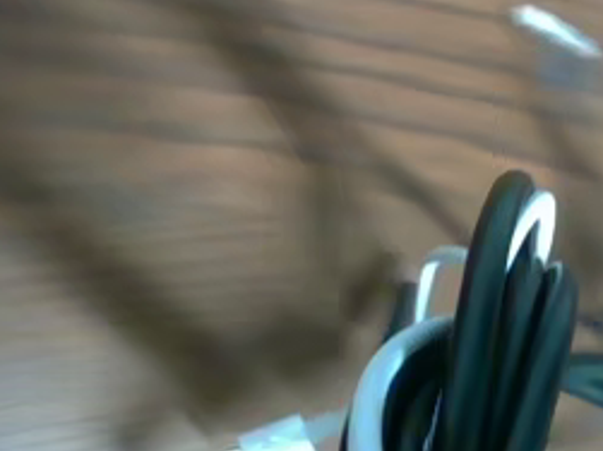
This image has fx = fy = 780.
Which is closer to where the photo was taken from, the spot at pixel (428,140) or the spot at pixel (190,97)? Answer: spot at pixel (190,97)
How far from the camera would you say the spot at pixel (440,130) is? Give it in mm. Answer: 255
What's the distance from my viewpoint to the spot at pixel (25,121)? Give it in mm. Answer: 199
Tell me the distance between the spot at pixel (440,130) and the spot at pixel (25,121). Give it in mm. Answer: 124
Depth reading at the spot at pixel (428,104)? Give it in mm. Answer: 253
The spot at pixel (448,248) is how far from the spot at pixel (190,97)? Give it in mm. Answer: 93
